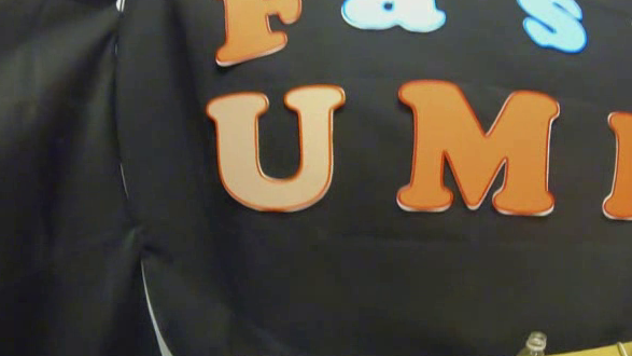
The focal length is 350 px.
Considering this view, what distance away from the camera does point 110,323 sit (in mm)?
703

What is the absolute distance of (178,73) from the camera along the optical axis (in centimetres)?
84.3

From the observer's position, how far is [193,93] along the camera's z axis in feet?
2.727

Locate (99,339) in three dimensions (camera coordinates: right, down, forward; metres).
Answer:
(-0.560, 0.415, 0.650)

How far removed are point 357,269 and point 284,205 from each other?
0.237 meters

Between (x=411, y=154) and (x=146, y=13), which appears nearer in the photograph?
(x=411, y=154)

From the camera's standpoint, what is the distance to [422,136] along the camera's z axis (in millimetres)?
708

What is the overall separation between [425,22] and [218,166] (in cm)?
63.1

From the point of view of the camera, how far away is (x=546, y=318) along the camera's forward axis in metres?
0.658

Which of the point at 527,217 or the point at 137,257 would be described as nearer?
the point at 527,217

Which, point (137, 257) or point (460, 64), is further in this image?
point (137, 257)

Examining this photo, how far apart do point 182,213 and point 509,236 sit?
2.679 ft

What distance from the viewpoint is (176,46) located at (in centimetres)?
83.6

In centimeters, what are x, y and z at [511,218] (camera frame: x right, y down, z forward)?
(43.5, 8.4, 67.7)

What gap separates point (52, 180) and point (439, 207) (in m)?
0.878

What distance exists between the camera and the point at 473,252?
69.8 centimetres

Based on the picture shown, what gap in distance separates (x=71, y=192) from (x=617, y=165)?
4.334 ft

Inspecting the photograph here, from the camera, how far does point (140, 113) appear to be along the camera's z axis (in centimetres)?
84.7

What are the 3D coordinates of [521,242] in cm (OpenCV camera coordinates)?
(46.8, 14.6, 67.3)

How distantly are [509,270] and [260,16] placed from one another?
3.012 feet

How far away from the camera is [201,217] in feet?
2.871
